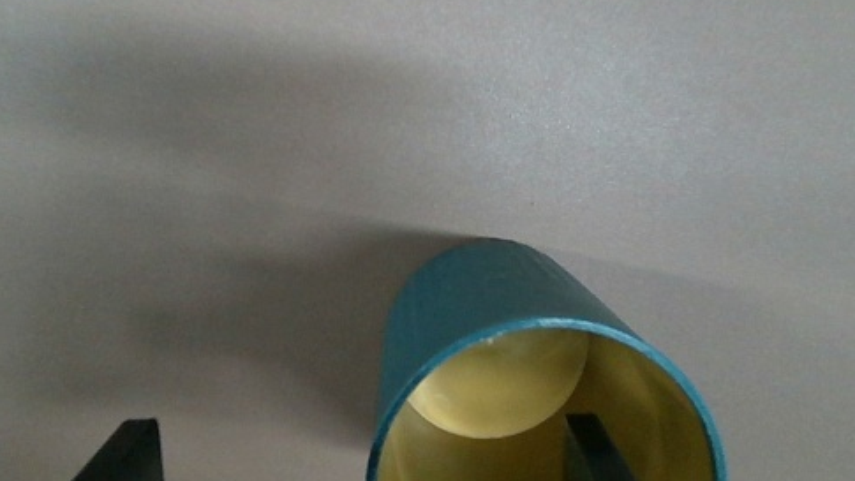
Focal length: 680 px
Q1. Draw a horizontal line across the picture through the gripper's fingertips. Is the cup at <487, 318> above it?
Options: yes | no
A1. yes

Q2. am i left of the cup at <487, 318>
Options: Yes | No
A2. Yes

